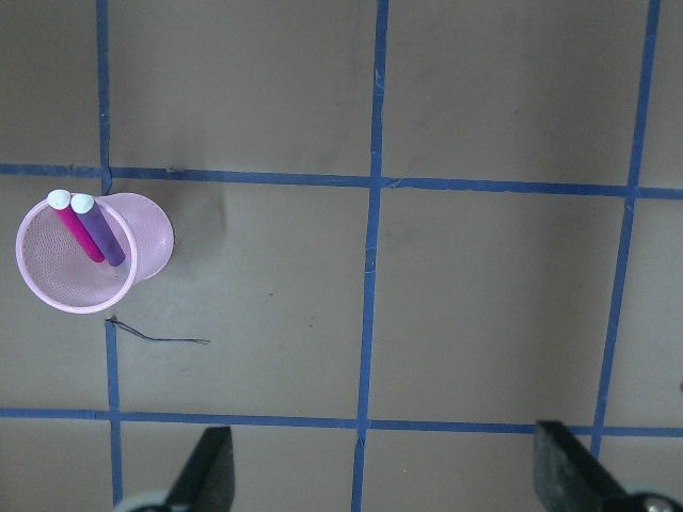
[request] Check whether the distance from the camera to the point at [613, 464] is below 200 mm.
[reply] Nope.
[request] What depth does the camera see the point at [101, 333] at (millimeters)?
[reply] About 481 mm from the camera.
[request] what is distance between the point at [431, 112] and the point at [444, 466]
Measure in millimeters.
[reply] It's about 355 mm.
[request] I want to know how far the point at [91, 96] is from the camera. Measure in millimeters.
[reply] About 444 mm from the camera.
